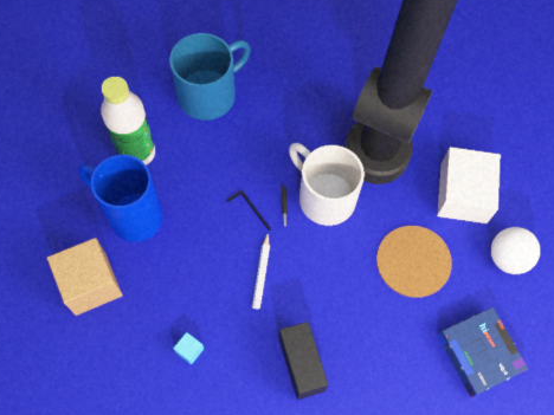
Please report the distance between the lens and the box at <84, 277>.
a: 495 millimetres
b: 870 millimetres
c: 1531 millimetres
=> b
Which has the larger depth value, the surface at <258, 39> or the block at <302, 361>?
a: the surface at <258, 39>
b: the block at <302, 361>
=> a
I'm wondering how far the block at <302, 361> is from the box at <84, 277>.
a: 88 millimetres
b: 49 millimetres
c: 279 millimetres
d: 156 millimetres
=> c
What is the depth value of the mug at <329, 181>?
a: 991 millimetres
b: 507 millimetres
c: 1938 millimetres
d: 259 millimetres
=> a
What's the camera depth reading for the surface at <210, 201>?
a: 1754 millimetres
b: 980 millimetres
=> b
